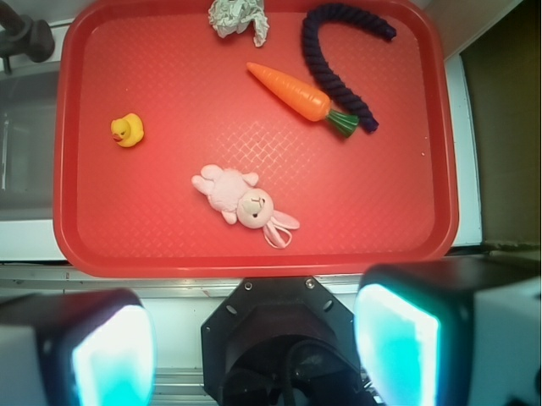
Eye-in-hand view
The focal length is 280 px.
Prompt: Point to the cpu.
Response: I'd need a view that shows the cpu, and this one doesn't.

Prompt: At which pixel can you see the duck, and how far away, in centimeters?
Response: (x=127, y=130), 27 centimetres

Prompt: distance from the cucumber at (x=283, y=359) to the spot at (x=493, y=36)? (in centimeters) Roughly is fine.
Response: I don't see any cucumber in this image.

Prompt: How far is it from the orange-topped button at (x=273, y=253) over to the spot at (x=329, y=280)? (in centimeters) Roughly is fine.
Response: I don't see any orange-topped button in this image.

